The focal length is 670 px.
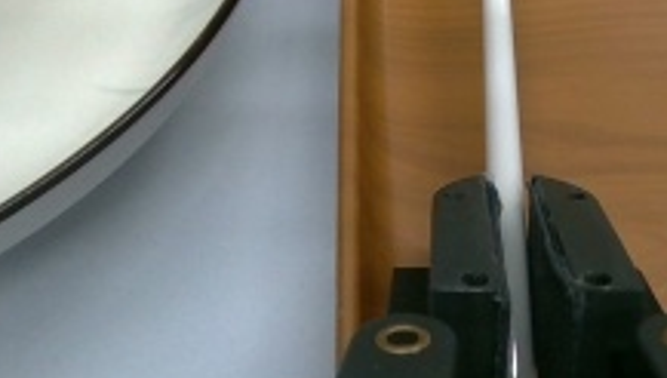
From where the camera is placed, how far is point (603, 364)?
7.1 centimetres

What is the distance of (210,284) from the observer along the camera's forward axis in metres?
0.12

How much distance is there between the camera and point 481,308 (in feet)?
0.24

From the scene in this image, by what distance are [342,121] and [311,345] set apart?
37 mm

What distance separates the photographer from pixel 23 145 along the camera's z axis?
0.12m

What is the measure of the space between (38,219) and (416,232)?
2.19 inches

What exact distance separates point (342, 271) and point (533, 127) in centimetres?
5.5

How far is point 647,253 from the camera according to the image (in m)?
0.11

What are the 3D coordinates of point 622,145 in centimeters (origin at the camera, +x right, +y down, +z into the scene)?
(5.6, -0.8, 12.4)

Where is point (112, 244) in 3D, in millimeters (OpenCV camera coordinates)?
(-37, 9, 119)

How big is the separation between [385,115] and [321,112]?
0.01 meters

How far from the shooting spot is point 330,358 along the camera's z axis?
0.353 feet

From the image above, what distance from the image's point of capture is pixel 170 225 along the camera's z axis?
0.396 ft

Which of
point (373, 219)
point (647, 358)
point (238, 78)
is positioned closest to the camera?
point (647, 358)

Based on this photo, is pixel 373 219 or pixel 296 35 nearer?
pixel 373 219

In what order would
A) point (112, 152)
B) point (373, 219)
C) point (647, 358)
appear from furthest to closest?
1. point (373, 219)
2. point (112, 152)
3. point (647, 358)

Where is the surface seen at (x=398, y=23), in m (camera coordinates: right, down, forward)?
(0.014, -0.035, 0.141)

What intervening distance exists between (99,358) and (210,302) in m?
0.02

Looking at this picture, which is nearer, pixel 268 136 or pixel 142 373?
pixel 142 373

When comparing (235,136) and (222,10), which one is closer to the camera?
(222,10)

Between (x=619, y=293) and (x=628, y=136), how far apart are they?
6.5cm

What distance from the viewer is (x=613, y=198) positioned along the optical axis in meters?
0.12

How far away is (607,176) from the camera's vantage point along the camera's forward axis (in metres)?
0.12
